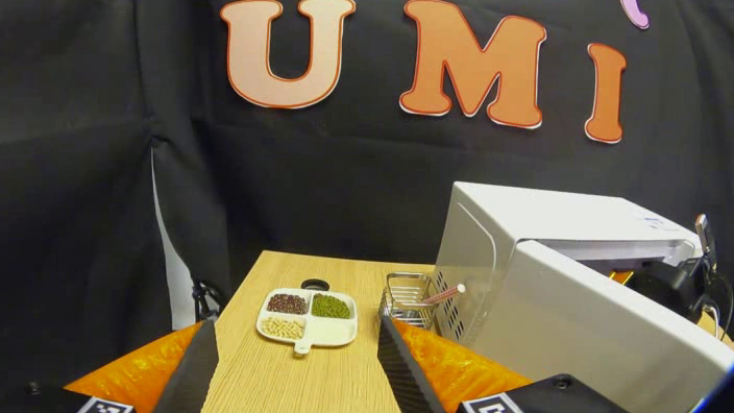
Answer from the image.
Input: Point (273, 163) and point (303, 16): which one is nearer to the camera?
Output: point (303, 16)
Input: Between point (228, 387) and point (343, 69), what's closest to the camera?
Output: point (228, 387)
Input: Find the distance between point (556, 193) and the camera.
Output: 57.4 centimeters
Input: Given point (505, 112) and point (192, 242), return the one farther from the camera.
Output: point (192, 242)
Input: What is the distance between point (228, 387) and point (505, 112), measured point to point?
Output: 82.8 centimeters
